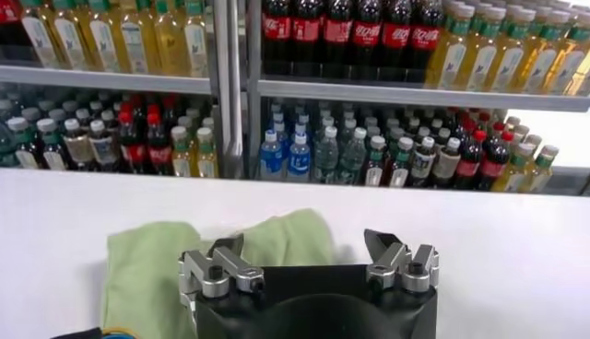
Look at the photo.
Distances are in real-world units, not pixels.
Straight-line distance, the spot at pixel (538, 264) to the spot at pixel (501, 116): 97.7 centimeters.
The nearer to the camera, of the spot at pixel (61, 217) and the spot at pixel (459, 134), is the spot at pixel (61, 217).
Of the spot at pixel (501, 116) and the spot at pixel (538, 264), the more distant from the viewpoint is the spot at pixel (501, 116).
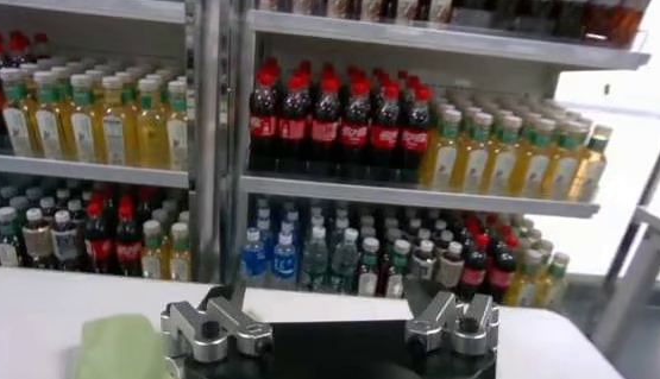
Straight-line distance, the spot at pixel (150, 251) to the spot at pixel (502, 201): 87.5 centimeters.
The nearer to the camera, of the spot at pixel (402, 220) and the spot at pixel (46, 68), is the spot at pixel (46, 68).
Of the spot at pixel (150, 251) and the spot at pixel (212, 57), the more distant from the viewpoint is the spot at pixel (150, 251).
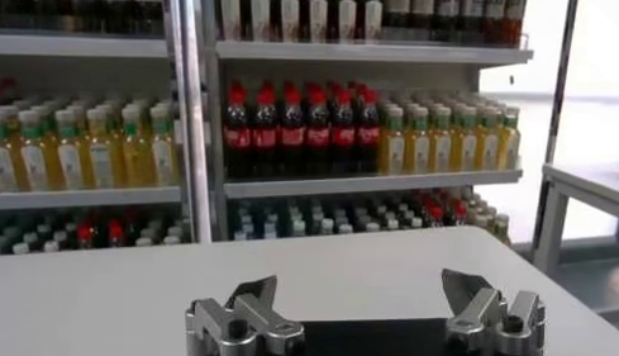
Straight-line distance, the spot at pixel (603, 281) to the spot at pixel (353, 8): 183.6 centimeters.
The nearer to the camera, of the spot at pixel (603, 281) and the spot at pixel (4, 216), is the spot at pixel (4, 216).
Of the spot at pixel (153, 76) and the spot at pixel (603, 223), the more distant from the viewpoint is the spot at pixel (603, 223).
